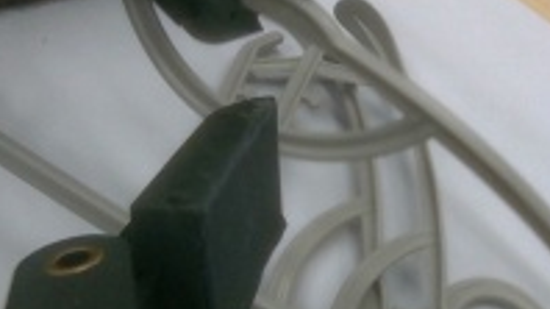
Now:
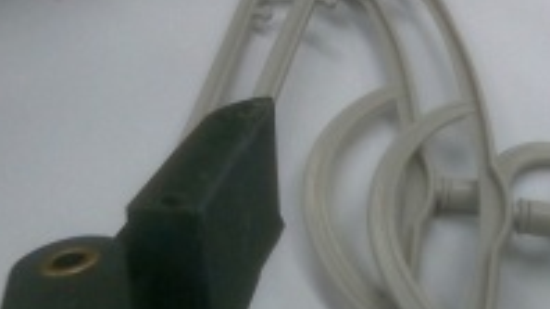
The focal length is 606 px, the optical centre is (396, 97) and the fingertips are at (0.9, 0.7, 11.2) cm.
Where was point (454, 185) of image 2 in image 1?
out of view
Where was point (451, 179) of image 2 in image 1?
out of view
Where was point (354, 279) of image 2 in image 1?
out of view
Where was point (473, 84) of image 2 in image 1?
[435, 212]
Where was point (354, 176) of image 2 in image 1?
[317, 286]
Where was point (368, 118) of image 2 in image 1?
[333, 231]
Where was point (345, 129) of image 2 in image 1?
[312, 242]
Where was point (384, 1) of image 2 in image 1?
[366, 104]
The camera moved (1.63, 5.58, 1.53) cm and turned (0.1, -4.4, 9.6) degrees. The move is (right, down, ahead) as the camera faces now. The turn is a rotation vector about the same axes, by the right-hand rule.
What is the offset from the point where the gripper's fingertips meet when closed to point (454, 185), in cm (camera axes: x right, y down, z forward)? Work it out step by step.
In image 1: out of view, so can't triangulate
Depth ≈ 23.8 cm
Right of the camera = (x − centre x) × depth ÷ focal length = (454 − 396) × 23.8 ÷ 606 = 2.3 cm
Down from the camera = (y − centre y) × depth ÷ focal length = (185 − 97) × 23.8 ÷ 606 = 3.5 cm
Offset = (right, down, depth) − fingertips = (2.3, 3.5, 23.8) − (0.9, 0.7, 11.2) = (1.4, 2.8, 12.6) cm
Would the fingertips close on that exact spot? no
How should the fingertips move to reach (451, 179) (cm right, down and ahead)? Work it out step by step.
In image 1: out of view, so can't triangulate
Depth ≈ 24.1 cm
Right of the camera = (x − centre x) × depth ÷ focal length = (451 − 396) × 24.1 ÷ 606 = 2.2 cm
Down from the camera = (y − centre y) × depth ÷ focal length = (179 − 97) × 24.1 ÷ 606 = 3.3 cm
Offset = (right, down, depth) − fingertips = (2.2, 3.3, 24.1) − (0.9, 0.7, 11.2) = (1.3, 2.6, 12.9) cm
Would the fingertips close on that exact spot? no
